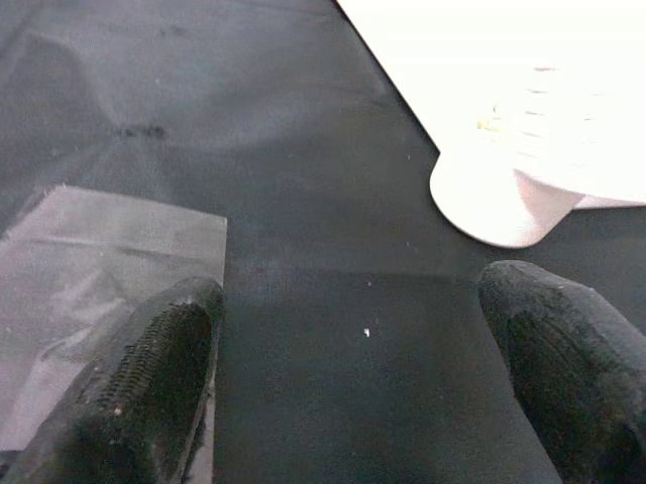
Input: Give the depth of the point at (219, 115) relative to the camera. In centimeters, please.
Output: I'd estimate 21.1 centimeters.
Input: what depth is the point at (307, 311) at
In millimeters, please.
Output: The point at (307, 311) sits about 148 millimeters away.
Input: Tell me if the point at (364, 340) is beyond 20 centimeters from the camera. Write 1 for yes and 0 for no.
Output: 0
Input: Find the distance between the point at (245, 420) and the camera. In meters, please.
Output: It's 0.117 meters away.
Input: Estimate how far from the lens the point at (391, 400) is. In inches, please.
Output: It's about 5.2 inches away.
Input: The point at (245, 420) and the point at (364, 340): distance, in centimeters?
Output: They're about 4.9 centimeters apart.
